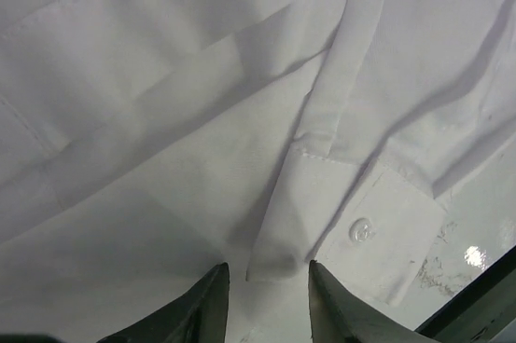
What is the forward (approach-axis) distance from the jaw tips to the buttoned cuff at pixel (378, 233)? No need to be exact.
4 cm.
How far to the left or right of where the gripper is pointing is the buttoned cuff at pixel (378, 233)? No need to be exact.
6 cm to the right.
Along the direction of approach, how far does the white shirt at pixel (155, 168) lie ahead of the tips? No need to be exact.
1 cm.
